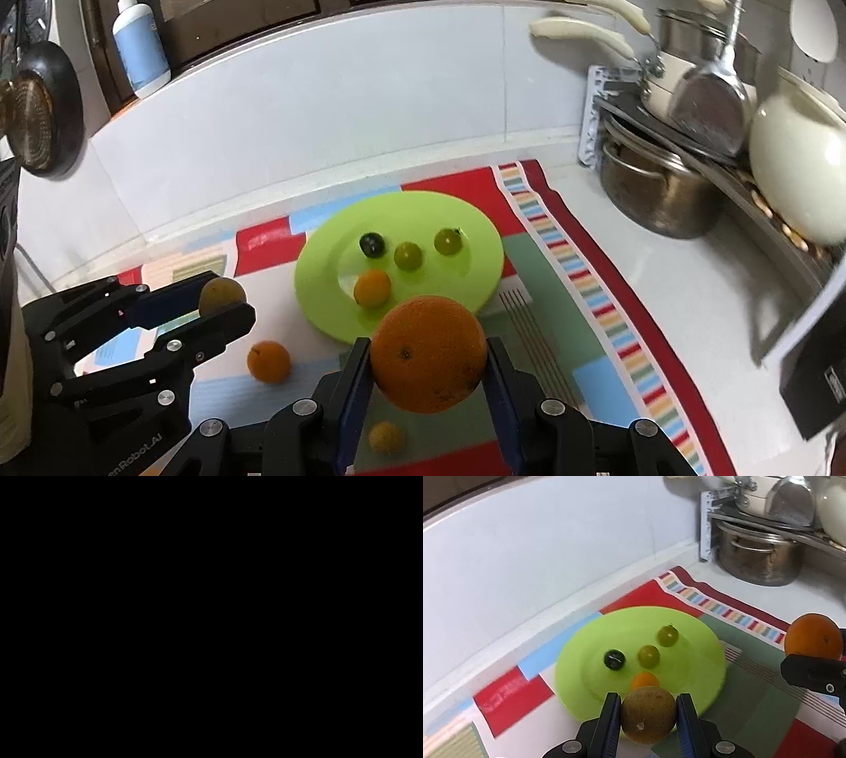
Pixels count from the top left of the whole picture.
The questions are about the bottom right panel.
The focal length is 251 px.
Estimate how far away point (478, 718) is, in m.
0.270
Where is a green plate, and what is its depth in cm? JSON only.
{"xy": [703, 646], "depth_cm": 32.7}
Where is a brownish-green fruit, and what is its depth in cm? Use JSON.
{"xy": [648, 715], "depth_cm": 10.1}
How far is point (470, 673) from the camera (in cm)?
28.2
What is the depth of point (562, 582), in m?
0.349
